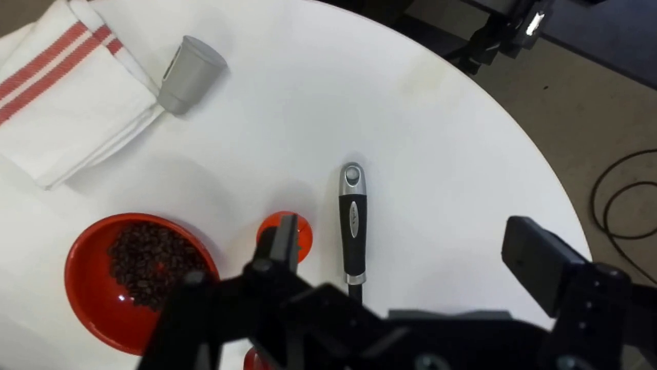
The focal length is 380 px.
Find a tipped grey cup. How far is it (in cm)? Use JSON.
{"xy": [190, 77], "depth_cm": 37.3}
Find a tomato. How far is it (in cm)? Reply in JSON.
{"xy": [305, 239], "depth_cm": 38.6}
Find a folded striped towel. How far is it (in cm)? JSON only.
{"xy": [77, 102], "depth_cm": 36.5}
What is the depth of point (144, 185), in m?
0.42
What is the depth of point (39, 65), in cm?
35.7
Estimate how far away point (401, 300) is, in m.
0.44
